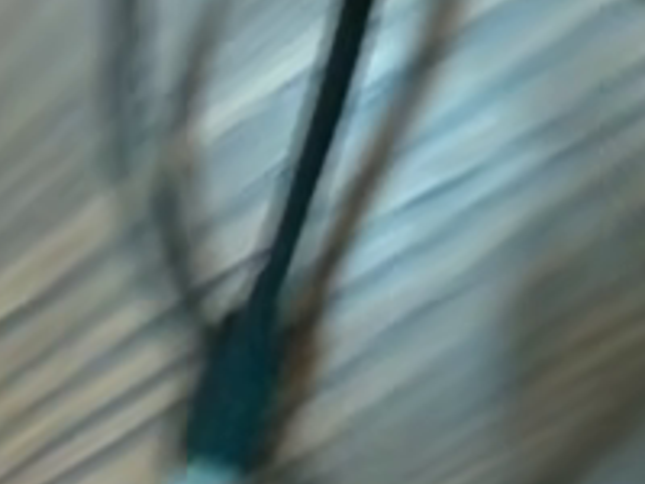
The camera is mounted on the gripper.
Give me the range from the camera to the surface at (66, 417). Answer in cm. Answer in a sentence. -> Looking through the camera, the surface at (66, 417) is about 16.9cm away.
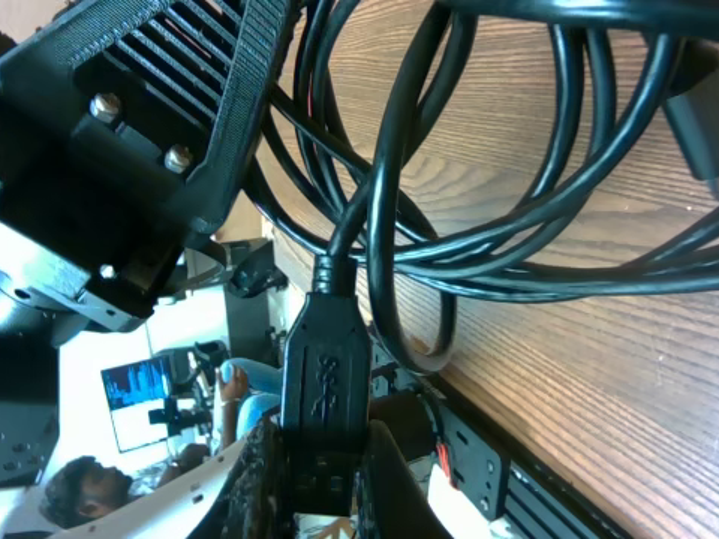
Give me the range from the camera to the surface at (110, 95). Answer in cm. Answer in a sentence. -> Looking through the camera, the surface at (110, 95) is about 11.5cm away.
